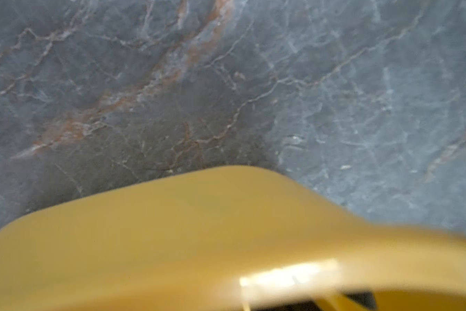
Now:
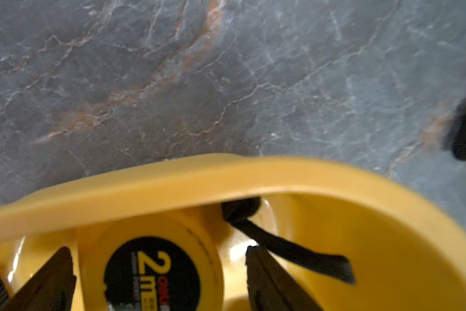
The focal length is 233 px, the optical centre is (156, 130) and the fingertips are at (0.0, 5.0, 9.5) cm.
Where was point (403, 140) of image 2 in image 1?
[446, 138]
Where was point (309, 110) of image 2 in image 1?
[338, 108]
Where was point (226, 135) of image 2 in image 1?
[241, 141]
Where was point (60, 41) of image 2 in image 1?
[37, 34]
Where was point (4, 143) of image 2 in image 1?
out of view
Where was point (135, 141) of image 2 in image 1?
[134, 151]
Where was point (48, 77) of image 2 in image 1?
[26, 80]
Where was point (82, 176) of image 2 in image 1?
[74, 196]
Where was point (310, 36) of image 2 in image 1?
[341, 18]
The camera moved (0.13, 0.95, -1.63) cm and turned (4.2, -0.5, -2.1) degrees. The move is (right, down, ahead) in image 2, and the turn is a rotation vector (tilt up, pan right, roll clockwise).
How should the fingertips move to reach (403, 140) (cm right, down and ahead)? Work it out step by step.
Match in image 1: (446, 138)
Lens distortion: small
Corrected for the turn = (446, 138) rotated by (-4.2, 0.5, 2.1) degrees = (452, 166)
Shift in x = 452 - 403 = 49 px
Pixels from centre = 452 - 156 = 296 px
Depth = (focal length * move right - pixels from centre * move ahead) / shift = (233 * 0.13 - 296 * (-1.63)) / 49 = (30.29 - (-482.48)) / 49 = 512.77 / 49 = 10.5 cm
Right of the camera = (x - centre x) * depth / focal length = (403 - 156) * 10.5 / 233 = 11.1 cm
Down from the camera = (y - centre y) * depth / focal length = (140 - 130) * 10.5 / 233 = 0.5 cm
Offset = (right, down, depth) - fingertips = (11.1, 0.5, 10.5) - (0.0, 5.0, 9.5) = (11.1, -4.5, 1.0) cm
Between the fingers? no
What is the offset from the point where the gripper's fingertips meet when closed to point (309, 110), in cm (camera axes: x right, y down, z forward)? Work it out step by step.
Match in image 1: (338, 108)
Lens distortion: small
Corrected for the turn = (338, 108) rotated by (-4.2, 0.5, 2.1) degrees = (341, 132)
Shift in x = 341 - 309 = 32 px
Pixels from centre = 341 - 156 = 185 px
Depth = (focal length * move right - pixels from centre * move ahead) / shift = (233 * 0.13 - 185 * (-1.63)) / 32 = (30.29 - (-301.55)) / 32 = 331.84 / 32 = 10.4 cm
Right of the camera = (x - centre x) * depth / focal length = (309 - 156) * 10.4 / 233 = 6.8 cm
Down from the camera = (y - centre y) * depth / focal length = (110 - 130) * 10.4 / 233 = -0.9 cm
Offset = (right, down, depth) - fingertips = (6.8, -0.9, 10.4) - (0.0, 5.0, 9.5) = (6.8, -5.9, 0.9) cm
Between the fingers? no
